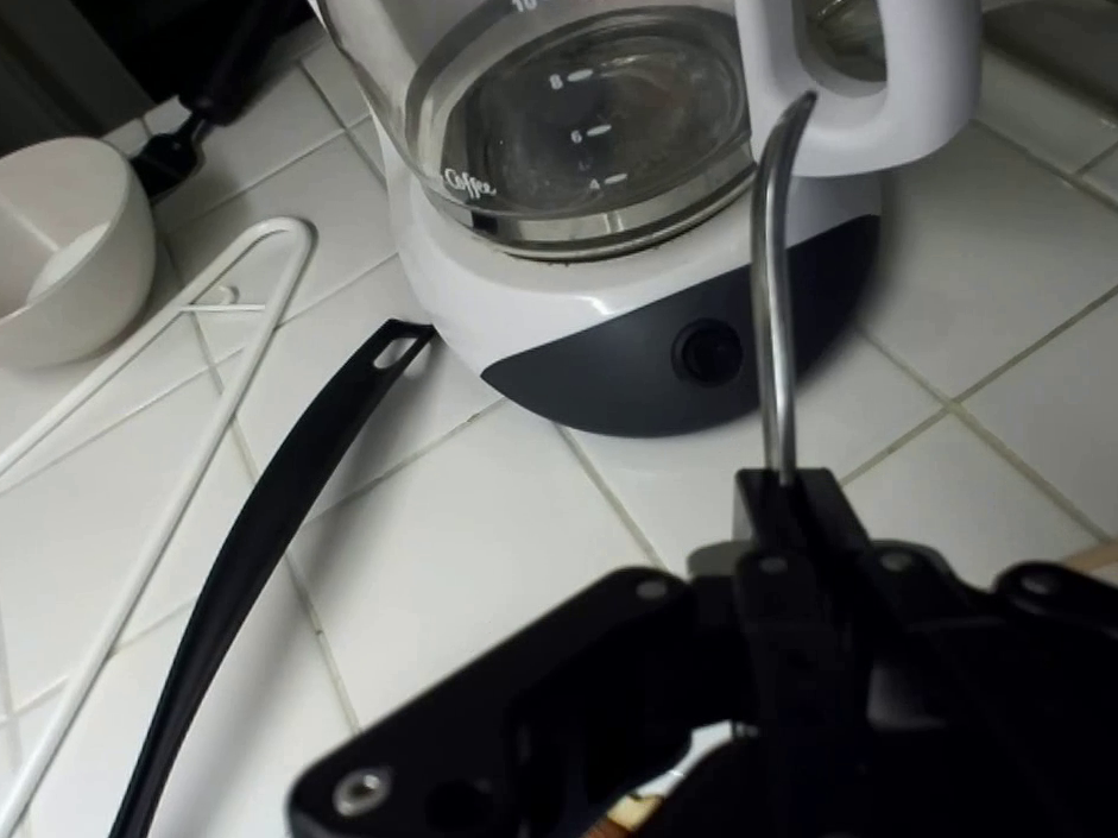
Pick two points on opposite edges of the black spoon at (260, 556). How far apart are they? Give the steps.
Real size ~ 19.6 cm
Edges: (122, 797), (396, 320)
Size in pixels = sqrt((396 - 122)**2 + (797 - 320)**2) = 550 px
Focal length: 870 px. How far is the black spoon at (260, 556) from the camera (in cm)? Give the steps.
Distance from the camera = focal length * real size / size in pixels = 870 * 19.6 / 550 = 31.0 cm
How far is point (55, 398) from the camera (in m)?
0.408
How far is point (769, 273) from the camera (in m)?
0.180
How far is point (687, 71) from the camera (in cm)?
31.0
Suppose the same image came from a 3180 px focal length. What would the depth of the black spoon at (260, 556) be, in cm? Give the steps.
Distance from the camera = focal length * real size / size in pixels = 3180 * 19.6 / 550 = 113.3 cm
